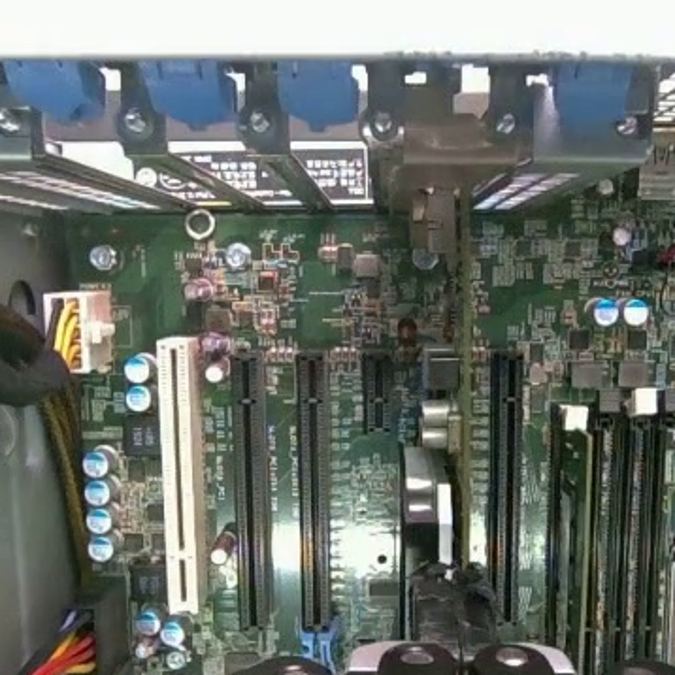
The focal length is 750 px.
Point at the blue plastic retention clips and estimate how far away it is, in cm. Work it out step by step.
Pixel: (189, 91)
Edges: (149, 95), (234, 95)
Span in the image = 234 - 149 = 85 px
True span ≈ 1.2 cm
Depth = focal length · true span / span in the image = 750 · 1.2 / 85 = 10.6 cm
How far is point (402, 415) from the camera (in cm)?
23.9
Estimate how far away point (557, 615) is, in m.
0.247
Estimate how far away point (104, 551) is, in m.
0.232
